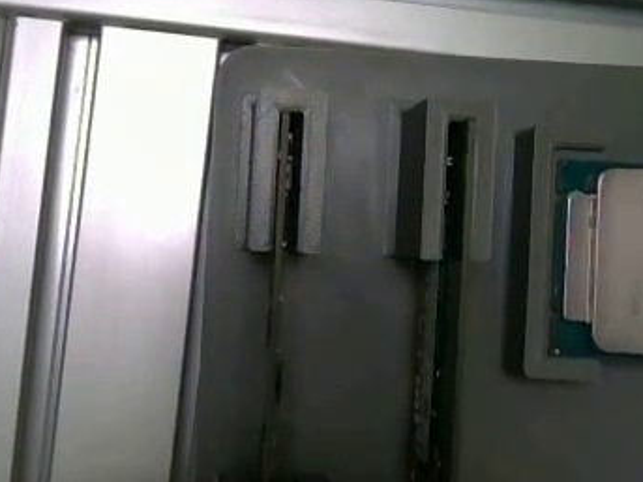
Query: distance camera the ram at pixel 278,364
(Unit: centimetres) Number only. (Use "skip" if it's out of view.)
Result: 17.7
